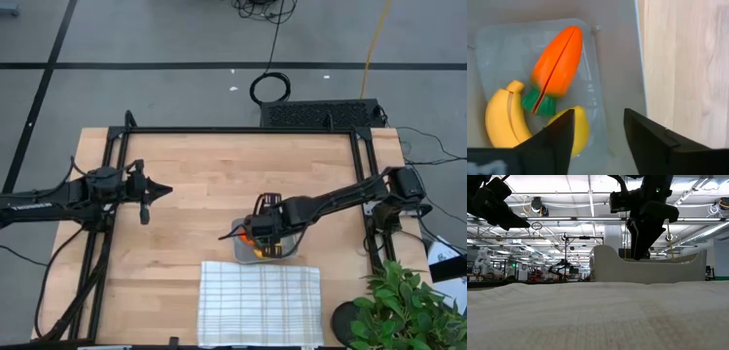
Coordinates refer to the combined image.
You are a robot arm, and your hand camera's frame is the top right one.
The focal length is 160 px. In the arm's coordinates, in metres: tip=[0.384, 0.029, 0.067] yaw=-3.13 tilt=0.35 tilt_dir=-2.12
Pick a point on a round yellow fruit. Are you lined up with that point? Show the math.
Round yellow fruit: at (580, 129)
Going straight down, the gripper lands at: (582, 100)
Error right in the picture ≈ -0.008 m
Error up in the picture ≈ -0.020 m
Picture right, in the arm's axes = (cos(yaw), sin(yaw)) = (cos(-3.13), sin(-3.13)) = (-1.000, -0.012)
Picture up, in the arm's axes = (-sin(yaw), cos(yaw)) = (0.012, -1.000)
Move = error right · picture right + error up · picture up = -0.008 · (-1.000, -0.012) + (-0.020) · (0.012, -1.000) = (0.008, 0.020) m
Goal = tip + move = (0.384, 0.029) + (0.008, 0.020) = (0.392, 0.049) m
Distance to move = √(0.008² + 0.020²) = 0.022 m
Lined up (within 0.02 m)? 0.022 ≥ 0.02, so no
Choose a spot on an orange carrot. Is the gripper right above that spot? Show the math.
Orange carrot: at (557, 63)
Going straight down, the gripper lands at: (582, 100)
Error right in the picture ≈ -0.028 m
Error up in the picture ≈ 0.037 m
Picture right, in the arm's axes = (cos(yaw), sin(yaw)) = (cos(-3.13), sin(-3.13)) = (-1.000, -0.012)
Picture up, in the arm's axes = (-sin(yaw), cos(yaw)) = (0.012, -1.000)
Move = error right · picture right + error up · picture up = -0.028 · (-1.000, -0.012) + 0.037 · (0.012, -1.000) = (0.028, -0.037) m
Goal = tip + move = (0.384, 0.029) + (0.028, -0.037) = (0.412, -0.008) m
Distance to move = √(0.028² + (-0.037)²) = 0.046 m
Lined up (within 0.02 m)? 0.046 ≥ 0.02, so no
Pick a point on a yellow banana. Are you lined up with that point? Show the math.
Yellow banana: at (505, 121)
Going straight down, the gripper lands at: (582, 100)
Error right in the picture ≈ -0.070 m
Error up in the picture ≈ -0.010 m
Picture right, in the arm's axes = (cos(yaw), sin(yaw)) = (cos(-3.13), sin(-3.13)) = (-1.000, -0.012)
Picture up, in the arm's axes = (-sin(yaw), cos(yaw)) = (0.012, -1.000)
Move = error right · picture right + error up · picture up = -0.070 · (-1.000, -0.012) + (-0.010) · (0.012, -1.000) = (0.070, 0.011) m
Goal = tip + move = (0.384, 0.029) + (0.070, 0.011) = (0.454, 0.040) m
Distance to move = √(0.070² + 0.011²) = 0.071 m
Lined up (within 0.02 m)? 0.071 ≥ 0.02, so no
